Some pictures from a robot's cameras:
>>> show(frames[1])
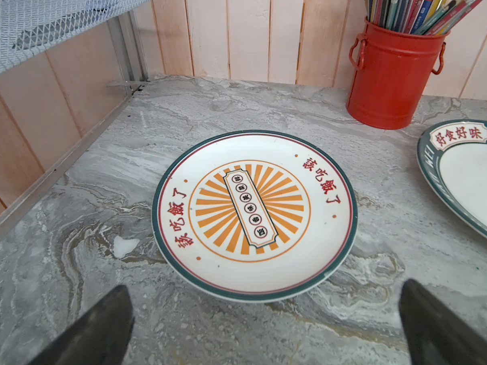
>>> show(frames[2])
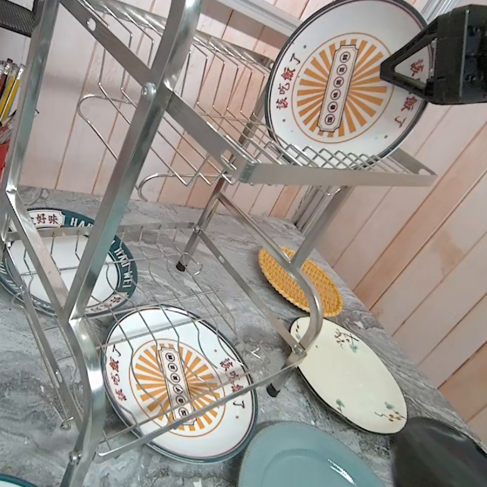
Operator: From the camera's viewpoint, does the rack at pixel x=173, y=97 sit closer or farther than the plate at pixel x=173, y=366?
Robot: closer
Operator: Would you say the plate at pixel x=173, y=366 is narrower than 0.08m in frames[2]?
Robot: no
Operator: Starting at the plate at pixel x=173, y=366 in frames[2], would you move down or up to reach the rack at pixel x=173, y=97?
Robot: up
